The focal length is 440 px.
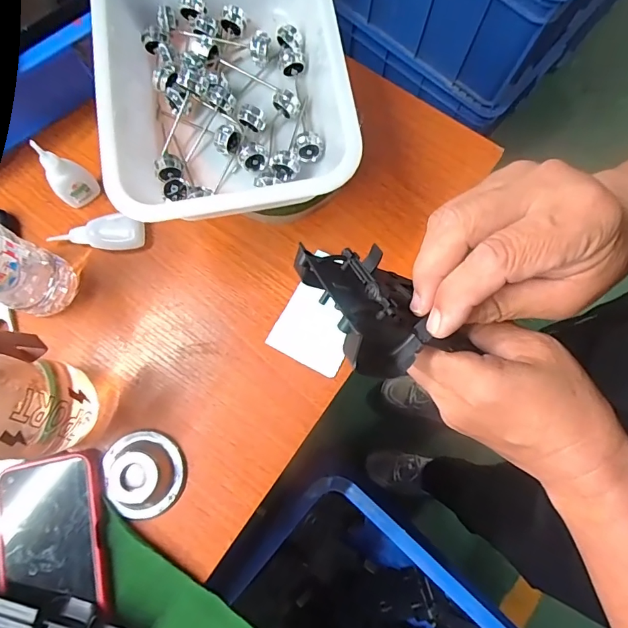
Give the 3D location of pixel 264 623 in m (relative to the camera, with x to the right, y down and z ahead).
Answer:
(-0.075, 0.471, 0.669)

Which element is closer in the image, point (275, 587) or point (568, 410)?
point (568, 410)

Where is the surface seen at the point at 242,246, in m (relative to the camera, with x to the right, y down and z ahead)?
(-0.069, -0.065, 0.427)

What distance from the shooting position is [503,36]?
32.28 inches

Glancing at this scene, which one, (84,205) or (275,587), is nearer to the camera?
(84,205)

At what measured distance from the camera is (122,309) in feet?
1.363

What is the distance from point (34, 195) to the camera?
17.23 inches

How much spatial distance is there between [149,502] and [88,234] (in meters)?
0.250

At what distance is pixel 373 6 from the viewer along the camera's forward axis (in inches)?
37.91

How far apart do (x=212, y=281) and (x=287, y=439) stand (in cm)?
16.4

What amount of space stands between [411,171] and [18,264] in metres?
0.355

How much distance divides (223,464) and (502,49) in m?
0.907

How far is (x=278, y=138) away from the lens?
15.07 inches

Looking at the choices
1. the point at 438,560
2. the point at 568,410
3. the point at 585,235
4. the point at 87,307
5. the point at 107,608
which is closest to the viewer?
the point at 585,235

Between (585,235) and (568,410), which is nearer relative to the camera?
(585,235)

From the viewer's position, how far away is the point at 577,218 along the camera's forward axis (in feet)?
0.568

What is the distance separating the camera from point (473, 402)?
212 mm

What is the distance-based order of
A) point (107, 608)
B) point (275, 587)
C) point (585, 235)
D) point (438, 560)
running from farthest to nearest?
point (275, 587), point (438, 560), point (107, 608), point (585, 235)

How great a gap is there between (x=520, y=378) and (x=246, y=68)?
0.355m

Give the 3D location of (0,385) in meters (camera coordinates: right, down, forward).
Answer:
(-0.194, 0.044, 0.273)

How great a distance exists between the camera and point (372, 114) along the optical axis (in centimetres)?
45.1

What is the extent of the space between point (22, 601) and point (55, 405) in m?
0.158

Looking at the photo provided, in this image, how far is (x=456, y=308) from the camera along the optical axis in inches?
7.55
